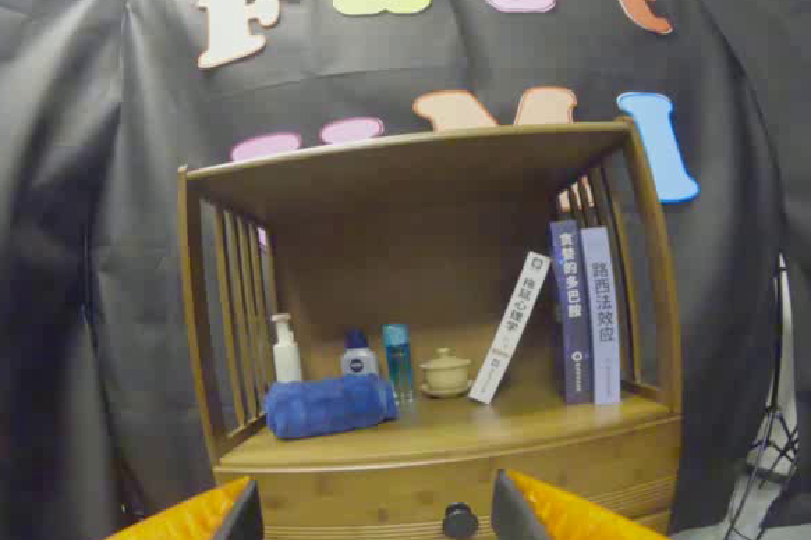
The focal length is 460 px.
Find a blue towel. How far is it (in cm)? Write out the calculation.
Pixel: (339, 404)
Endpoints: (267, 413), (394, 399)
Span in pixels = sqrt((394 - 267)^2 + (413 - 399)^2) = 128 px
Real span: about 16.9 cm
Distance = focal length * real span / span in pixels = 460 * 16.9 / 128 = 60.7 cm
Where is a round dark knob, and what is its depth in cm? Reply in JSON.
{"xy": [456, 522], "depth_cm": 43.6}
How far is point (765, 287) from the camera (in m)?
0.84
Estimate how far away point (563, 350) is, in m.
0.57
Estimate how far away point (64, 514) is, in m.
0.61
